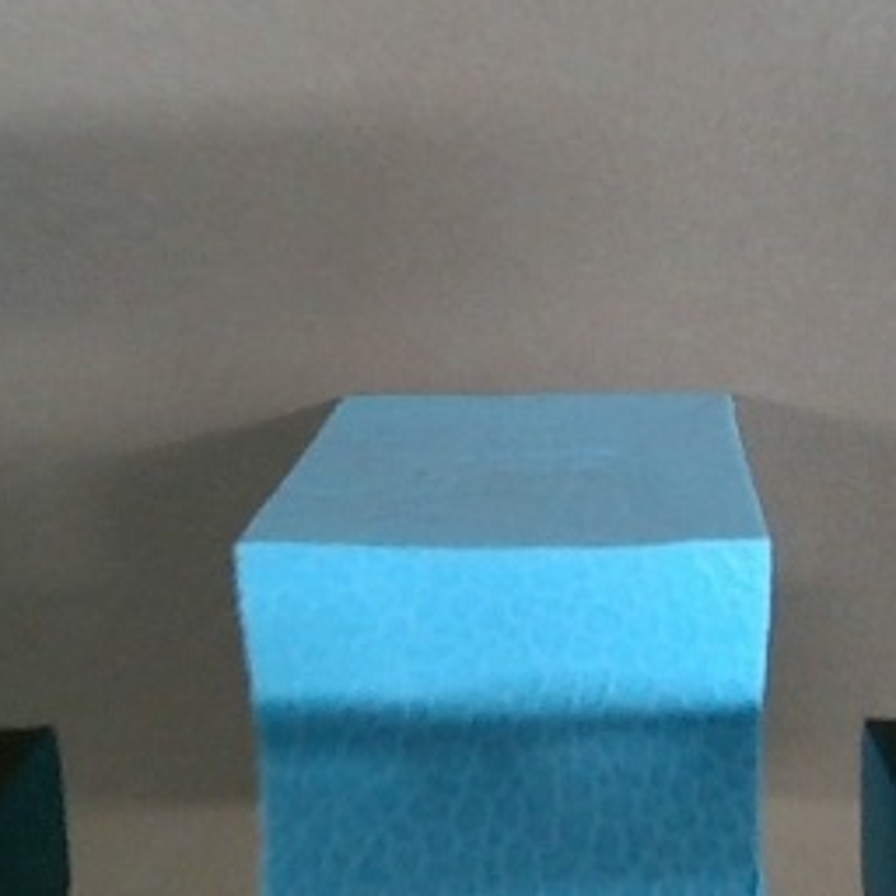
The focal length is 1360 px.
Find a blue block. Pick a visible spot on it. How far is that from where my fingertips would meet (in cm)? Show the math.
Where the fingertips would meet: at (465, 750), depth ≈ 16.4 cm
Blue block: at (505, 603), depth ≈ 14.1 cm
Ahead = object depth − fingertip depth = 14.1 − 16.4 = -2.3 cm
Right of the fingertips ≈ 0.6 cm
Down from the fingertips ≈ -2.4 cm
Distance = √(ahead² + right² + down²) = √((-2.3)² + 0.6² + (-2.4)²) = 3.4 cm
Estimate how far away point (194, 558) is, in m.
0.223
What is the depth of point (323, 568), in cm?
14.1
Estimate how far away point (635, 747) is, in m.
0.143
